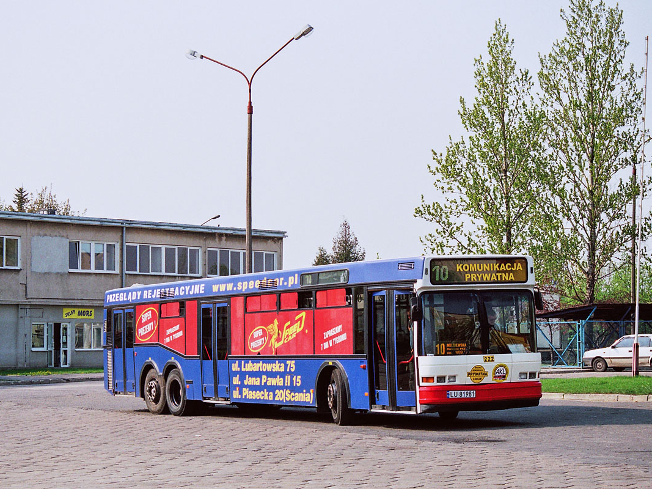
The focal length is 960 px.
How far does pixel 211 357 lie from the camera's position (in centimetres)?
2007

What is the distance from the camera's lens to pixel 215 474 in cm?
1041

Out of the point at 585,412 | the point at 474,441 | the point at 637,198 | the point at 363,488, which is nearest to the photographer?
the point at 363,488

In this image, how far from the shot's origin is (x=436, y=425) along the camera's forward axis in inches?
657

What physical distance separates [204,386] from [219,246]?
117ft

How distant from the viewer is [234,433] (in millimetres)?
15850

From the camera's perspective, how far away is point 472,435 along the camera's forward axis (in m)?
14.5

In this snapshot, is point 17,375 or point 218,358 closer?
point 218,358

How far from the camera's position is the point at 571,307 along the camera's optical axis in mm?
40407

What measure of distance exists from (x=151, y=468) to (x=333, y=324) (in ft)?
21.0

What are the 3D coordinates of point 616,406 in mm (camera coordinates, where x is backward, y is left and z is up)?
(-19619, -5940, -3321)

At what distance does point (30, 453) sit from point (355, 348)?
5710 millimetres

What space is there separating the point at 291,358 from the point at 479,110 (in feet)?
98.0

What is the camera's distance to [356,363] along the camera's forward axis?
1624 centimetres

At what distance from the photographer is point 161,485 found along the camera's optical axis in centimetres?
959

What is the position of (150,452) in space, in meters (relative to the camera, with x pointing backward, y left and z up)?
(-12.93, 2.38, -2.81)

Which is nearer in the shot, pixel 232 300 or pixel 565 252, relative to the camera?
pixel 232 300

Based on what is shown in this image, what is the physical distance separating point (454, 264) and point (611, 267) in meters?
35.2

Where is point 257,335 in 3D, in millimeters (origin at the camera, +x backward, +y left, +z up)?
(-18876, 1354, -1807)

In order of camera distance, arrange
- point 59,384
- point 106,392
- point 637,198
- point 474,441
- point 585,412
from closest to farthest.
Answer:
point 474,441, point 585,412, point 106,392, point 59,384, point 637,198

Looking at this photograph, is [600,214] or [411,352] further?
[600,214]

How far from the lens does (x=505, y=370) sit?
15465 millimetres

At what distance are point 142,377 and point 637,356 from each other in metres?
14.5
